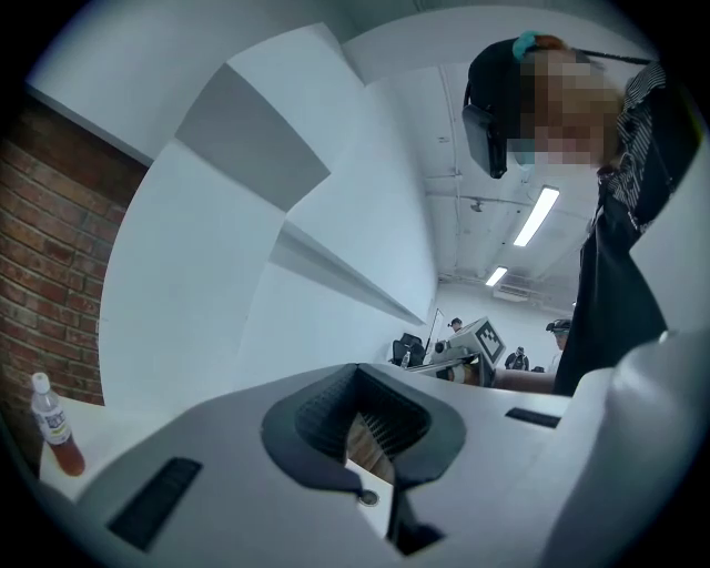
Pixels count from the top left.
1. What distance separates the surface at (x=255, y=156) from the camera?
0.330 m
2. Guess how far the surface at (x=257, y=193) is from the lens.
0.389 m
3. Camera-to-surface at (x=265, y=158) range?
0.342 m
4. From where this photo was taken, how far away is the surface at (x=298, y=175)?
0.414 m
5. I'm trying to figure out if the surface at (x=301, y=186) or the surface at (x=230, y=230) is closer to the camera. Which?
the surface at (x=230, y=230)
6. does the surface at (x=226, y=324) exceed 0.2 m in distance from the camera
yes
